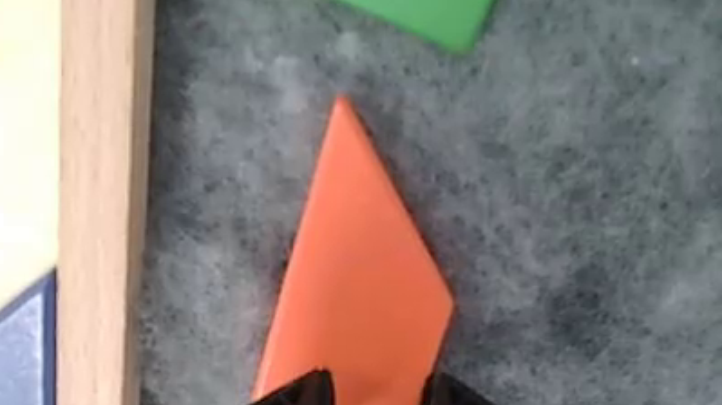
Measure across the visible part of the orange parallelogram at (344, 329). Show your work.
Real span ≈ 2.6 cm
Opposite edges: (275, 309), (437, 356)
Span in pixels = √((437 − 275)² + (356 − 309)²) = 169 px
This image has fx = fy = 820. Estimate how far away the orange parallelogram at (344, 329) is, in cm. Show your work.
Distance = focal length × real span / span in pixels = 820 × 2.6 / 169 = 12.6 cm
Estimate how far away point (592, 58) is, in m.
0.120
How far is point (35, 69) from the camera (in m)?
0.120
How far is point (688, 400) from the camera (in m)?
0.138
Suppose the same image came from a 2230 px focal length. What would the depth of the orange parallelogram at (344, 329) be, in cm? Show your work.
Distance = focal length × real span / span in pixels = 2230 × 2.6 / 169 = 34.3 cm
